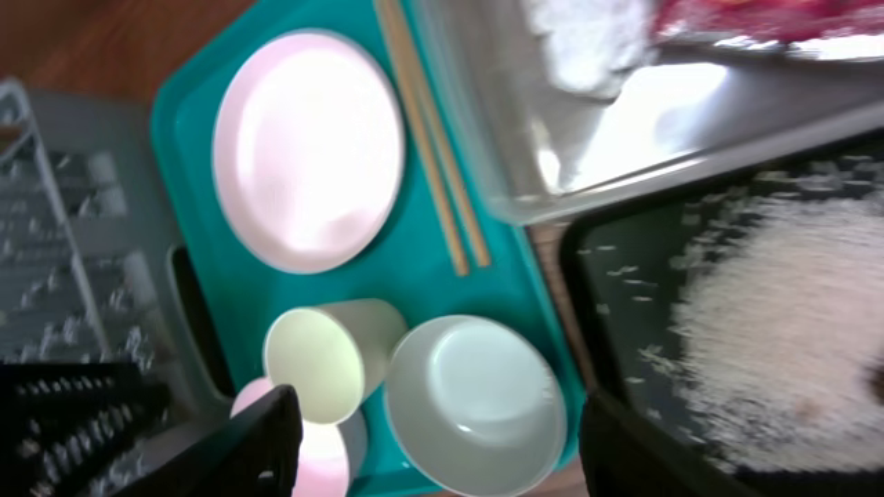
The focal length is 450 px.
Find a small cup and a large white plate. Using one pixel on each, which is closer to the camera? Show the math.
Small cup: at (329, 343), depth ≈ 28.4 cm
Large white plate: at (308, 147), depth ≈ 37.0 cm
Compare the depths: 28.4 < 37.0
Answer: small cup
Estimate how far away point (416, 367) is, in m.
0.32
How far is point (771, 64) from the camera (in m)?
0.24
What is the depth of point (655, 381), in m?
0.28
